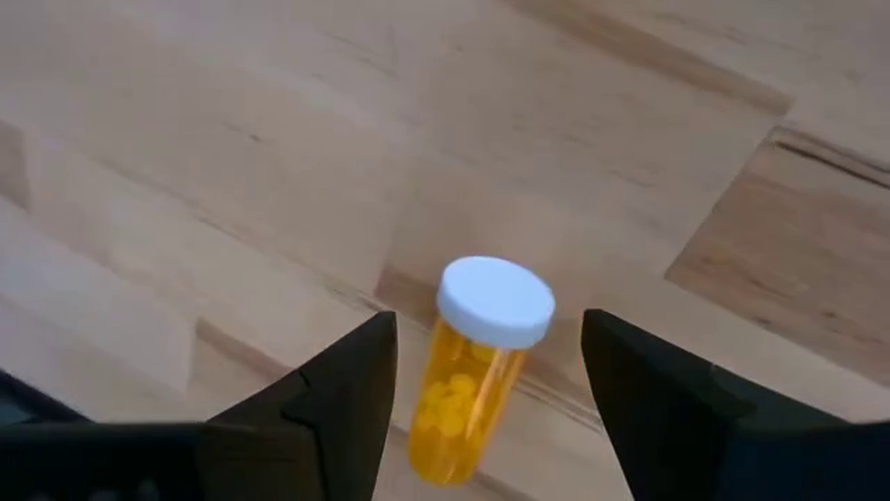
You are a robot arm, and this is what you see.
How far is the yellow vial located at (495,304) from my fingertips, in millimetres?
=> Around 9 millimetres, I'd say.
